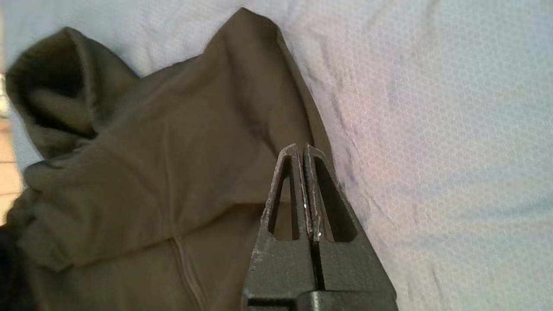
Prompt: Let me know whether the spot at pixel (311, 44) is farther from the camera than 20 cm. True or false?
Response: True

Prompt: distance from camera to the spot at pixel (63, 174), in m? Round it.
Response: It's roughly 0.38 m from the lens.

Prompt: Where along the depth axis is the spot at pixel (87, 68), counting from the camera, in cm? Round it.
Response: Estimated at 39 cm.

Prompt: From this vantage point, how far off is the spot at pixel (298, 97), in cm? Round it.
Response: Looks like 31 cm.

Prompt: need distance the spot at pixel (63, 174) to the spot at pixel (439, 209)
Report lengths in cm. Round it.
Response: Around 48 cm.

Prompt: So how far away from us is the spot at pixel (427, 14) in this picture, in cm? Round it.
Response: Somewhere near 30 cm.

